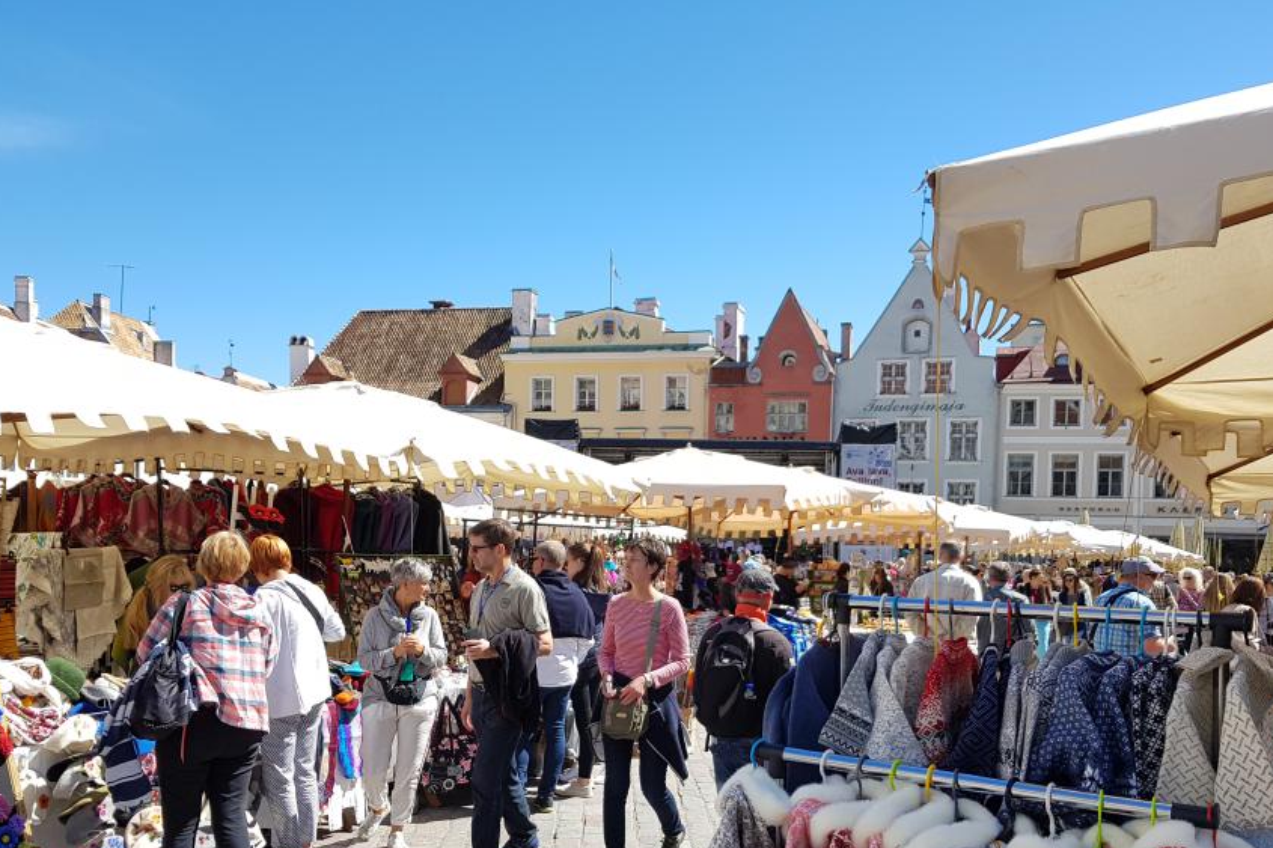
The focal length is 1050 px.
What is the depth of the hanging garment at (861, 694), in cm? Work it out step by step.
Edge pixels: (882, 633), (839, 754)
True size ≈ 31.2 cm
Apparent size = √((882 − 839)² + (754 − 633)²) = 128 px
Distance from the camera = focal length × true size ÷ apparent size = 1050 × 31.2 ÷ 128 = 255.9 cm
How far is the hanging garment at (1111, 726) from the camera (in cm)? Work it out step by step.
Edge pixels: (1114, 657), (1115, 795)
True size ≈ 28.5 cm
Apparent size = √((1115 − 1114)² + (795 − 657)²) = 138 px
Distance from the camera = focal length × true size ÷ apparent size = 1050 × 28.5 ÷ 138 = 216.8 cm
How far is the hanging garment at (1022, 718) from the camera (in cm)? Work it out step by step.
Edge pixels: (1027, 640), (1011, 779)
True size ≈ 30.9 cm
Apparent size = √((1027 − 1011)² + (779 − 640)²) = 140 px
Distance from the camera = focal length × true size ÷ apparent size = 1050 × 30.9 ÷ 140 = 231.8 cm
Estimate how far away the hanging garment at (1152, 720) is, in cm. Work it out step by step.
Edge pixels: (1164, 657), (1137, 795)
True size ≈ 29.2 cm
Apparent size = √((1164 − 1137)² + (795 − 657)²) = 141 px
Distance from the camera = focal length × true size ÷ apparent size = 1050 × 29.2 ÷ 141 = 217.4 cm
